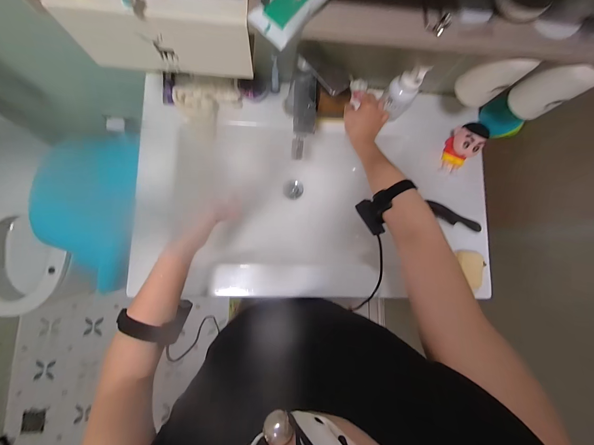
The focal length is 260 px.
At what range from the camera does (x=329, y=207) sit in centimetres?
71.1

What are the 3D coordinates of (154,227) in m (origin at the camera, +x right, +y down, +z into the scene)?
(-0.318, 0.010, 0.567)

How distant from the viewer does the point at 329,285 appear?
70.7cm

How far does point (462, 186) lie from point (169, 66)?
0.655 m

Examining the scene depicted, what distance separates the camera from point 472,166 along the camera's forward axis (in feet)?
2.024

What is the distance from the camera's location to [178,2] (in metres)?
0.308

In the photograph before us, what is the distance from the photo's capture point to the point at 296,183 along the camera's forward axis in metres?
0.711

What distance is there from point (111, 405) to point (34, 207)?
642 millimetres

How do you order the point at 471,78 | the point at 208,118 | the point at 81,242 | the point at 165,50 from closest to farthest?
the point at 165,50 < the point at 471,78 < the point at 208,118 < the point at 81,242

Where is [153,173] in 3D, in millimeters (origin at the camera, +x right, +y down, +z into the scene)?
(-319, -108, 566)

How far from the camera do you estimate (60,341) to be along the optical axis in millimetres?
1212

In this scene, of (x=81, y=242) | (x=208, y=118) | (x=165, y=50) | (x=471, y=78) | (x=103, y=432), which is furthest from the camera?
(x=81, y=242)

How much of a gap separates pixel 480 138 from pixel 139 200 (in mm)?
744

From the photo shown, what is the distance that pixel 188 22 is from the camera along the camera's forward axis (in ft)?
1.073

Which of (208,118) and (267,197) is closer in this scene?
(208,118)

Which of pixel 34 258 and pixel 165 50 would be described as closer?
pixel 165 50

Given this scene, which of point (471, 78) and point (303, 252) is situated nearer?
point (471, 78)

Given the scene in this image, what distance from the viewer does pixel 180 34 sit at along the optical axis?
13.32 inches

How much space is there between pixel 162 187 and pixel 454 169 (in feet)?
2.257

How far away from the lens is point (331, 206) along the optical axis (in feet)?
2.327

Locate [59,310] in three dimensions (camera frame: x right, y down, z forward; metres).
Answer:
(-1.146, 0.422, 1.229)

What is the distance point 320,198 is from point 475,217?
38.1 centimetres

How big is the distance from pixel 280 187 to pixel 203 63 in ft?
1.202
